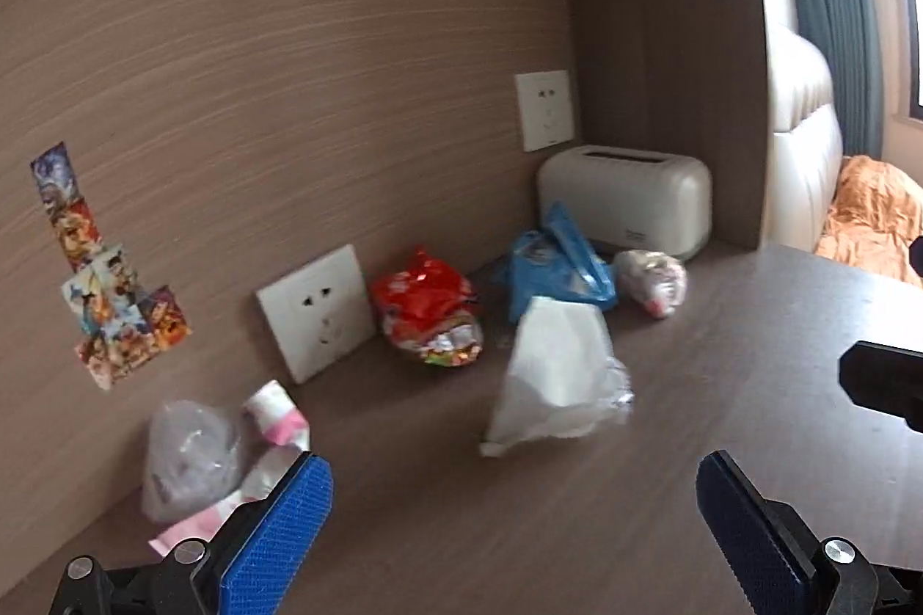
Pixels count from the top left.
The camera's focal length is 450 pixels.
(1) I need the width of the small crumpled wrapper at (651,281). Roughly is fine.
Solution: My estimate is 0.06 m.
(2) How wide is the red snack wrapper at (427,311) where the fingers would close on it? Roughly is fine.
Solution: Around 0.07 m across.
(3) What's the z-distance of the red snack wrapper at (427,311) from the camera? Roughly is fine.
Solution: Estimated at 0.32 m.
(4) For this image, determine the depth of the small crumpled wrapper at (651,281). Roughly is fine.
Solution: About 0.33 m from the camera.
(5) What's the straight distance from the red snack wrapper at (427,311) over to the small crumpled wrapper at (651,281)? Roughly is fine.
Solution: Around 0.17 m.
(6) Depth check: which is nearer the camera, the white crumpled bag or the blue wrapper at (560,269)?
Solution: The nearer one is the white crumpled bag.
